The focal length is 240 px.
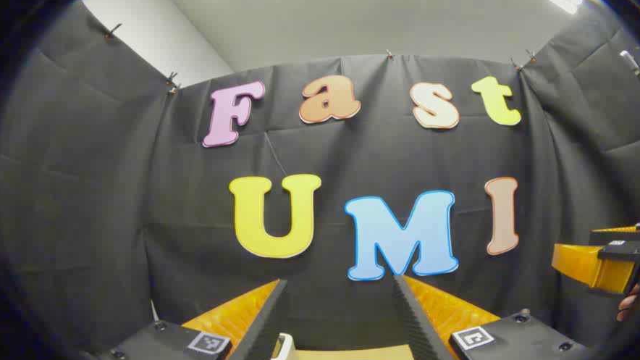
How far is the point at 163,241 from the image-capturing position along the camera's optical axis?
79.1 cm

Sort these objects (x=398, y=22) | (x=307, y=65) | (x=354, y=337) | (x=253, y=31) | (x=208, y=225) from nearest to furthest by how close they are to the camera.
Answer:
1. (x=354, y=337)
2. (x=208, y=225)
3. (x=307, y=65)
4. (x=398, y=22)
5. (x=253, y=31)

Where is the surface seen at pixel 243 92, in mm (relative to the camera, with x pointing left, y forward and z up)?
(372, 995, 474)

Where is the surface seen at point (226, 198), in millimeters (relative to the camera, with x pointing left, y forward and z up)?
(356, 825, -80)

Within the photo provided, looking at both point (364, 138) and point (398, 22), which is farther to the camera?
point (398, 22)

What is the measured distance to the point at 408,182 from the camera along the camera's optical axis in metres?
0.710

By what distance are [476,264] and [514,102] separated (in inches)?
30.06

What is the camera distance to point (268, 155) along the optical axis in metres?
0.866

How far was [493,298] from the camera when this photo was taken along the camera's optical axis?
494mm

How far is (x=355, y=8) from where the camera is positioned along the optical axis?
70.03 inches

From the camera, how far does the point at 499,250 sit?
1.786 feet

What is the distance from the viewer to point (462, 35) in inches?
68.81

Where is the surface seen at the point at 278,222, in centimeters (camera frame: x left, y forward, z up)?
(14.4, 77.2, -16.6)

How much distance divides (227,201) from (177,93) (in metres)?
0.879

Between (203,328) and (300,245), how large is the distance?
0.663 metres

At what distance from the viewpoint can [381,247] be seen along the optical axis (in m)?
0.675

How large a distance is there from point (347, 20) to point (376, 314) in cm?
283.0

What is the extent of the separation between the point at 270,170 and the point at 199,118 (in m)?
0.525

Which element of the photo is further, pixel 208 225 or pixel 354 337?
pixel 208 225

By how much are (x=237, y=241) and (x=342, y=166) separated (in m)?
0.477

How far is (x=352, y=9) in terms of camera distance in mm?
1796

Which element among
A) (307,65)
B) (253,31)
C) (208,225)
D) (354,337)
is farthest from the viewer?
(253,31)

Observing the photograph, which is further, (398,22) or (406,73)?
(398,22)
